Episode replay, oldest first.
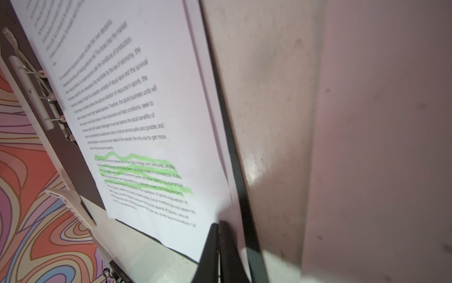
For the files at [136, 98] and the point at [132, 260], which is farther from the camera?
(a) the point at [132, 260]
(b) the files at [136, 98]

(a) the point at [132, 260]

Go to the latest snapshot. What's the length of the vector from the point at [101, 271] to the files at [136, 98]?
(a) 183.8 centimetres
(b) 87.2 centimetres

(b) 87.2 centimetres

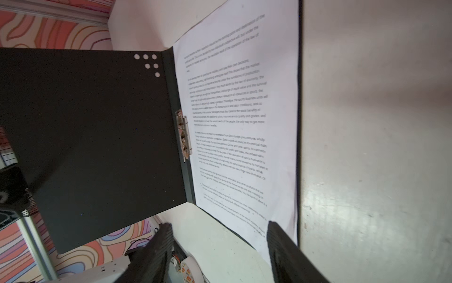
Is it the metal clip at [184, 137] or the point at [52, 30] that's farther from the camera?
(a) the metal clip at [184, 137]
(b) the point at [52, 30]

(b) the point at [52, 30]

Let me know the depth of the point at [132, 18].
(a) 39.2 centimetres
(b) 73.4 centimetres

(a) 39.2 centimetres

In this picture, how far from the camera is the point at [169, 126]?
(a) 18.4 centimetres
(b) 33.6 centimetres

(b) 33.6 centimetres

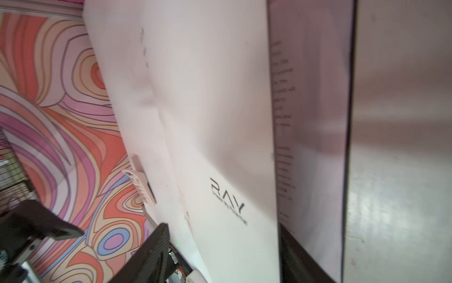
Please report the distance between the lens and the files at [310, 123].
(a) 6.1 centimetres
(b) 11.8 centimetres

(b) 11.8 centimetres

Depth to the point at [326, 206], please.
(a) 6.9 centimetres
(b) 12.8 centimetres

(b) 12.8 centimetres

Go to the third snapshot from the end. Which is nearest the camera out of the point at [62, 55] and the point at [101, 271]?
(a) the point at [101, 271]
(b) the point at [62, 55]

(b) the point at [62, 55]

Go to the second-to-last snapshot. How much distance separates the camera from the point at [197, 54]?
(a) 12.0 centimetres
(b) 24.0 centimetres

(b) 24.0 centimetres

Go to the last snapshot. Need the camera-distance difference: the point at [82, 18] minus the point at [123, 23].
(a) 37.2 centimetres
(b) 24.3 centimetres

(b) 24.3 centimetres

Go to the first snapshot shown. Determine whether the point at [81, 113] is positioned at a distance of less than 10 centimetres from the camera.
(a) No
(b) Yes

(a) No

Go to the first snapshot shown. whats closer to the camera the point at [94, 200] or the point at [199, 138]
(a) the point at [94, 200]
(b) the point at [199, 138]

(b) the point at [199, 138]

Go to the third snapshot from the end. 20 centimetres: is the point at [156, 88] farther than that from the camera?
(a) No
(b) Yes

(a) No

